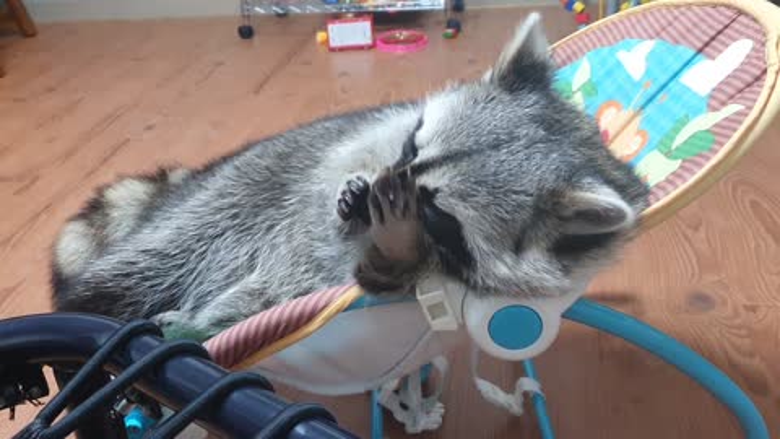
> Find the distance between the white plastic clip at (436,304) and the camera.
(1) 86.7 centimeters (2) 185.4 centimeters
(1)
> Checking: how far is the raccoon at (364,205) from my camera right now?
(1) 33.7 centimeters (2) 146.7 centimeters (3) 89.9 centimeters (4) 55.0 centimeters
(3)
